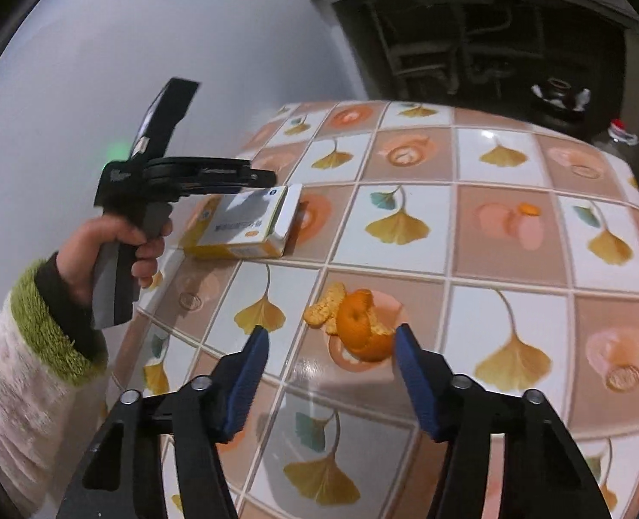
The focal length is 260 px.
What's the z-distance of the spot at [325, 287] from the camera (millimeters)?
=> The camera is 204 mm from the spot at [325, 287].
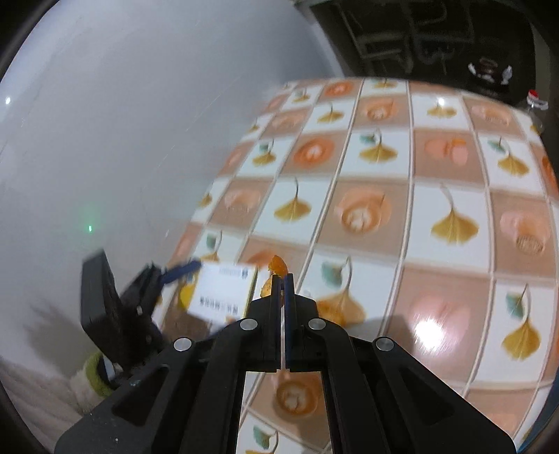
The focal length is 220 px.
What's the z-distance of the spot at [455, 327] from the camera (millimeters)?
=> The camera is 123 mm from the spot at [455, 327].
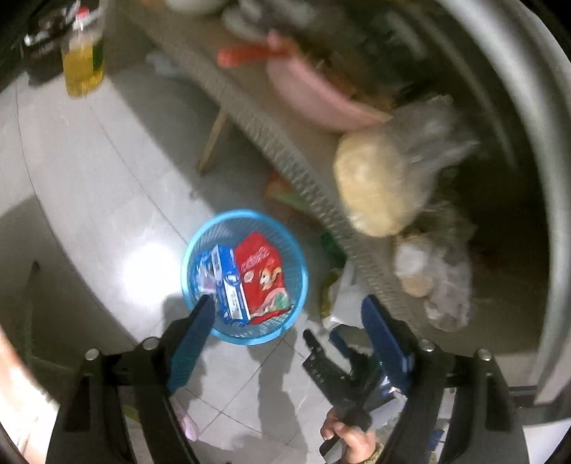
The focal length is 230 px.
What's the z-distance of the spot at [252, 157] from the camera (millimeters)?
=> The camera is 714 mm from the spot at [252, 157].
